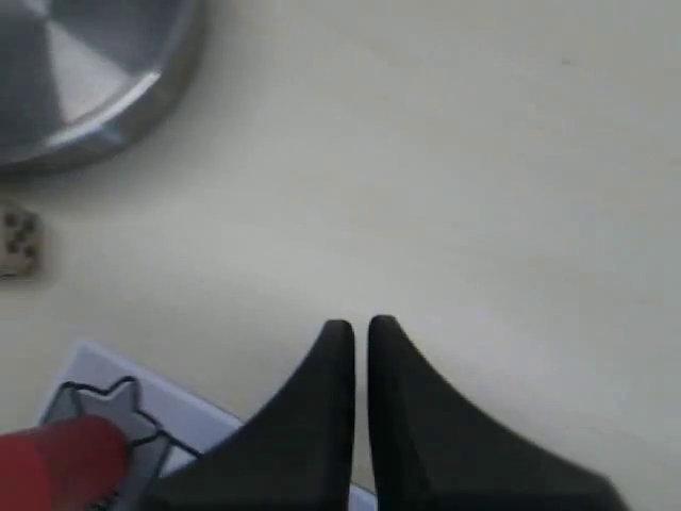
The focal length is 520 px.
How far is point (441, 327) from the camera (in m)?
0.223
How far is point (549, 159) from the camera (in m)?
0.237
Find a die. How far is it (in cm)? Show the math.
Location: (19, 240)
Endpoints: (20, 208), (20, 276)
Span in the image = 276 - 208 = 68 px
Actual span: about 2.9 cm
Distance from the camera = focal length * actual span / span in the image = 520 * 2.9 / 68 = 22.2 cm
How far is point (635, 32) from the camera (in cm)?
24.8
